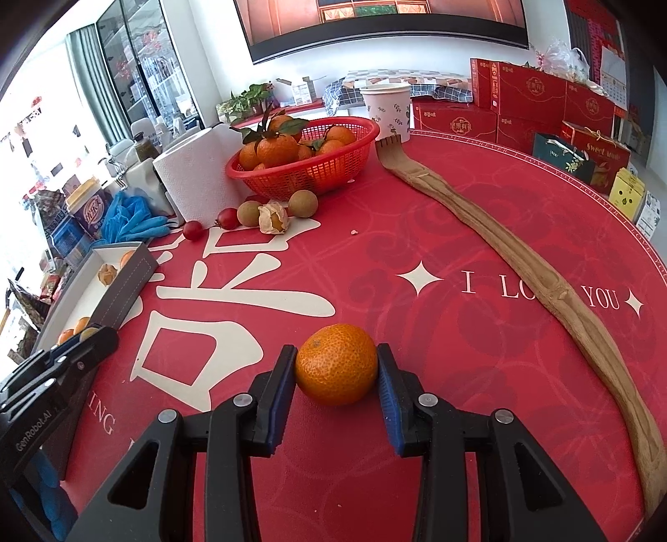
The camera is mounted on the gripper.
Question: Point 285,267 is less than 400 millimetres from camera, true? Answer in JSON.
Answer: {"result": true}

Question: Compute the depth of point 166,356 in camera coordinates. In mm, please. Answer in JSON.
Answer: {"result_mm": 154}

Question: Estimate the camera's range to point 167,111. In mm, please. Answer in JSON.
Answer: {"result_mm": 1433}

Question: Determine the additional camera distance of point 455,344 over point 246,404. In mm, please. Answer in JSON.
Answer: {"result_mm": 50}

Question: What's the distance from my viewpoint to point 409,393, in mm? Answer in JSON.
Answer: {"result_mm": 80}

